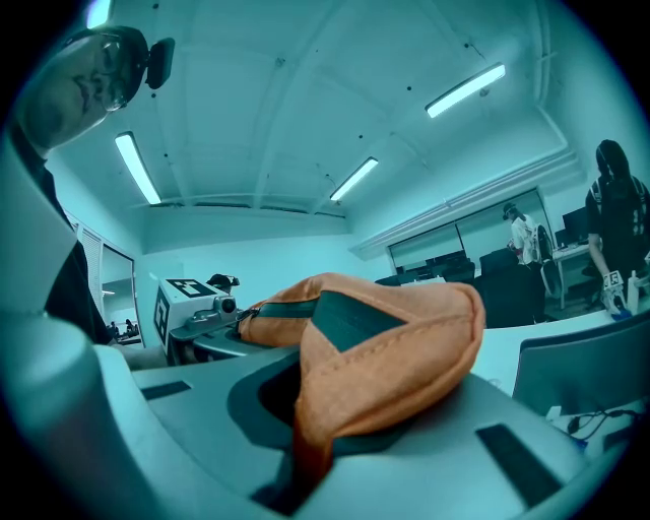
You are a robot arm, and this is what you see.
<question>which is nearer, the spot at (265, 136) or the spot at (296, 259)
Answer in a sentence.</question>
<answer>Comparing the spot at (265, 136) and the spot at (296, 259), the smaller distance from the camera belongs to the spot at (265, 136).</answer>
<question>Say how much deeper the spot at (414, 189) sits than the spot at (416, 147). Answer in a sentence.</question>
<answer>The extra depth of the spot at (414, 189) over the spot at (416, 147) is 0.58 m.</answer>
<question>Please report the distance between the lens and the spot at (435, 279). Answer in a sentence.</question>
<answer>Relative to the camera, the spot at (435, 279) sits at a depth of 2.82 m.</answer>
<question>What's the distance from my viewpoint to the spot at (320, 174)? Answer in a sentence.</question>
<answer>From where the picture was taken, the spot at (320, 174) is about 2.95 m away.</answer>
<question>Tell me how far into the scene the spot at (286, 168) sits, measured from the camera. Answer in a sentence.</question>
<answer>The spot at (286, 168) is at a depth of 2.58 m.</answer>
